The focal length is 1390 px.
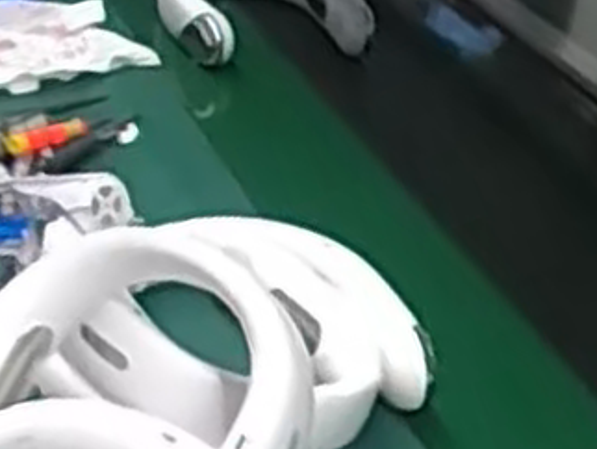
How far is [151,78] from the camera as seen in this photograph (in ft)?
4.166

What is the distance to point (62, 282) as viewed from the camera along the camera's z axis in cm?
73.3

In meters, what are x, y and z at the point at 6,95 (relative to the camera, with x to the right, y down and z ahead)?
(-0.251, -0.110, 1.177)

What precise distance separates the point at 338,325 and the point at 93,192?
0.687ft

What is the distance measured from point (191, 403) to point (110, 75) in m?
0.543

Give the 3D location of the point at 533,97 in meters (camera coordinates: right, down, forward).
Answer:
(0.391, -0.212, 2.327)

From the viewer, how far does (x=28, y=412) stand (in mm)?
689

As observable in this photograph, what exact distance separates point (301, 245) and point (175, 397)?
8.16 inches

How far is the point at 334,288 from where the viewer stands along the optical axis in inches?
35.68

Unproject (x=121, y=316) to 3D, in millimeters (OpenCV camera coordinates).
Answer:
(-98, 51, 770)

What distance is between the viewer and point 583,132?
7.479 ft

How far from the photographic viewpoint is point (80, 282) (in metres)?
0.735

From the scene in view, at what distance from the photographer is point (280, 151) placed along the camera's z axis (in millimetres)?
1336

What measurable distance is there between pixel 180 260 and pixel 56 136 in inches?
16.75

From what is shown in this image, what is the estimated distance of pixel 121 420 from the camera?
2.294 feet

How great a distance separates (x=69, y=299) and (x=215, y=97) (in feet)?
2.036

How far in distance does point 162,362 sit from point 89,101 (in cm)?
47.3

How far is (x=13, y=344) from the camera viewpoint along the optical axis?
2.429 feet
